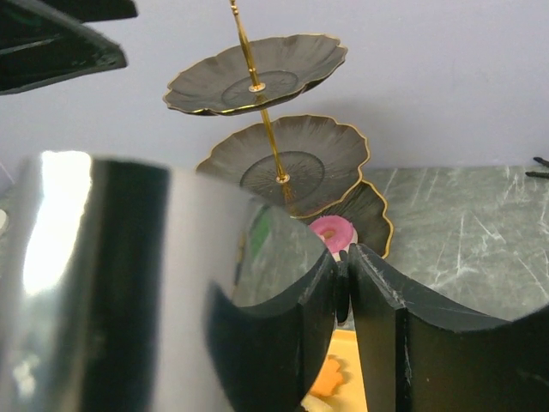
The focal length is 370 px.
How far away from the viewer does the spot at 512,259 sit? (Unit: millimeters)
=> 424 mm
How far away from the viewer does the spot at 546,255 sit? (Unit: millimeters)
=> 417 mm
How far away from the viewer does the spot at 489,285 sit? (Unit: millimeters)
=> 406 mm
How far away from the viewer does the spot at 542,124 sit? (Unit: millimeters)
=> 492 mm
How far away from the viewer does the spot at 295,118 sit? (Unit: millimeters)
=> 488 mm
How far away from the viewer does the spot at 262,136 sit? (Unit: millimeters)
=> 489 mm
